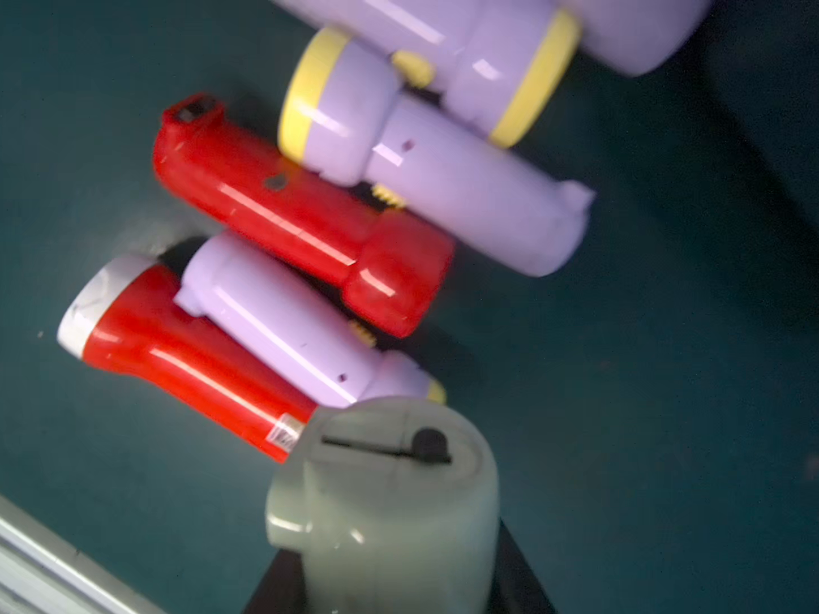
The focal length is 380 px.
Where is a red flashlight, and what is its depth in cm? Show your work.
Pixel: (374, 253)
Opposite edges: (159, 132), (435, 294)
Apparent size = sqrt((435 - 159)^2 + (294 - 132)^2) = 320 px
Real size ≈ 12.0 cm
Distance from the camera = focal length * real size / apparent size = 380 * 12.0 / 320 = 14.2 cm
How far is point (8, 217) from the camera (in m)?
0.184
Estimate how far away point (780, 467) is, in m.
0.214
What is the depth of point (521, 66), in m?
0.133
